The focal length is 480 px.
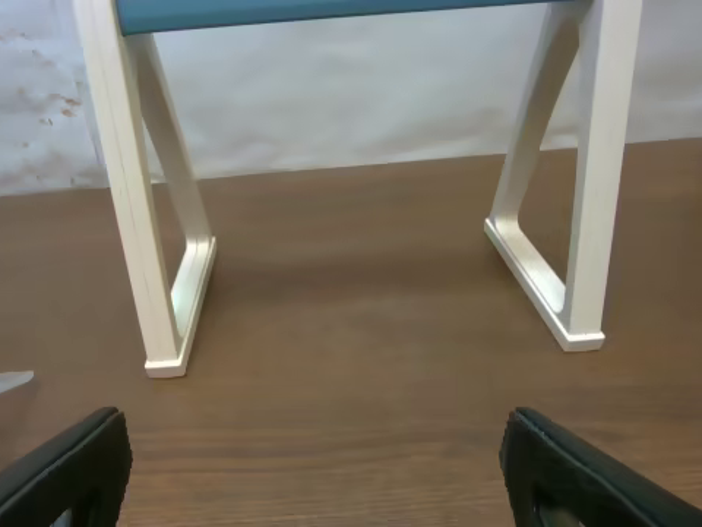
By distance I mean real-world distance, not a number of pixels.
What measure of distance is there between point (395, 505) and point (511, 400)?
101mm

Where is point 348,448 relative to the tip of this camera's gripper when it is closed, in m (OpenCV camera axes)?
(0.005, 0.070, 0.176)

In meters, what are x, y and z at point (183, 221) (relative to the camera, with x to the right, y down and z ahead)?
(-0.148, -0.037, 0.413)

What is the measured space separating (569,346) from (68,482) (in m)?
0.322

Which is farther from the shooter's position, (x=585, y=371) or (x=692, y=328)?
(x=692, y=328)

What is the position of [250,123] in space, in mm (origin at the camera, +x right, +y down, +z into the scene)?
(-123, -170, 576)

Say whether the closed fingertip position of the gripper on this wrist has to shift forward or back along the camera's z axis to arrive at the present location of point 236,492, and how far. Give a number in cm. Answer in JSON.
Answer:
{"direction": "forward", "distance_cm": 15.4}

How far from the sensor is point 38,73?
51.4 cm

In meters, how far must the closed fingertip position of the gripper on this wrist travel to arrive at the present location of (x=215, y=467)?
0.196

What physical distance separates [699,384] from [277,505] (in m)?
0.265

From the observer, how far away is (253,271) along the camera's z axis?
0.424m

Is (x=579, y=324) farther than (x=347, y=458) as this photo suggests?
Yes

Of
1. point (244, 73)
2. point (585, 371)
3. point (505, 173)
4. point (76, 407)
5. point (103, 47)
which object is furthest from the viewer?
point (244, 73)

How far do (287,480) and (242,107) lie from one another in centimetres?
44.3

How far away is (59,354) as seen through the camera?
33.8cm

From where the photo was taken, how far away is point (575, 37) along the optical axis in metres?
0.314

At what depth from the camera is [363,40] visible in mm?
547

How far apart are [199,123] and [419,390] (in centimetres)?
42.4

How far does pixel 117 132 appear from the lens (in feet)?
0.873

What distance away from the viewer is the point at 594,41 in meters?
0.274

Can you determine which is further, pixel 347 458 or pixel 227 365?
pixel 227 365

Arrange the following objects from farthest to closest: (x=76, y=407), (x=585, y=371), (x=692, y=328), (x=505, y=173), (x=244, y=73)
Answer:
(x=244, y=73) → (x=505, y=173) → (x=692, y=328) → (x=585, y=371) → (x=76, y=407)

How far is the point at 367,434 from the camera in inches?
11.09

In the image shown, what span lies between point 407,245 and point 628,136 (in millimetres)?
389

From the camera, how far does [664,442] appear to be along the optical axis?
10.81 inches

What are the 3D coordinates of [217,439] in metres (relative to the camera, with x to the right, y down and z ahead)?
(-0.080, 0.105, 0.278)

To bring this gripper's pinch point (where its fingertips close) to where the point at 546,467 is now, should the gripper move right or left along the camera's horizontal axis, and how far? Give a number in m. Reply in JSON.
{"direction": "right", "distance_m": 0.040}
